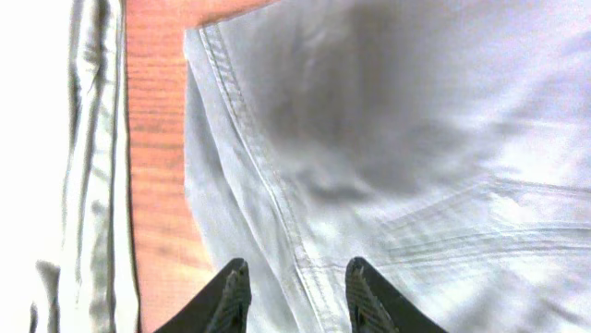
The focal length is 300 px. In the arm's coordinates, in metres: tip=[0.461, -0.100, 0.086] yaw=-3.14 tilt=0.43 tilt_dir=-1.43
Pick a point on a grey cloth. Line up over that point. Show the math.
Grey cloth: at (389, 123)
Where the gripper would land: (305, 216)
Gap right in the picture ≈ 0.050 m
Gap up in the picture ≈ 0.058 m
Picture right, in the arm's axes = (cos(yaw), sin(yaw)) = (cos(-3.14), sin(-3.14)) = (-1.000, -0.002)
Picture up, in the arm's axes = (-sin(yaw), cos(yaw)) = (0.002, -1.000)
Move = gap right * picture right + gap up * picture up = 0.050 * (-1.000, -0.002) + 0.058 * (0.002, -1.000) = (-0.050, -0.058) m
New position = tip + move = (0.461, -0.100) + (-0.050, -0.058) = (0.411, -0.158) m
Length of the move = sqrt((-0.050)^2 + (-0.058)^2) = 0.077 m
Already lined up (within 0.02 m)? 0.077 >= 0.02, so no
